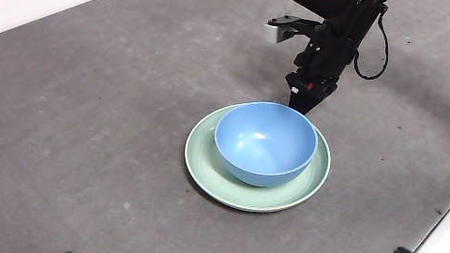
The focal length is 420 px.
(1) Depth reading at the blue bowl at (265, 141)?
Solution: 61.9 centimetres
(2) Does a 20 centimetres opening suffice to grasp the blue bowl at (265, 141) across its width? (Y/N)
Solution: Y
